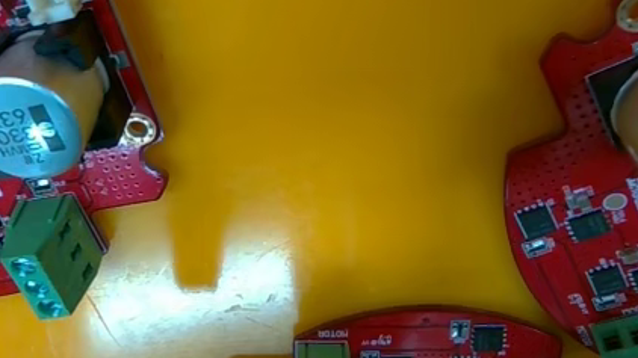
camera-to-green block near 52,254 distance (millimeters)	96
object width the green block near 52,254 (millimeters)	16
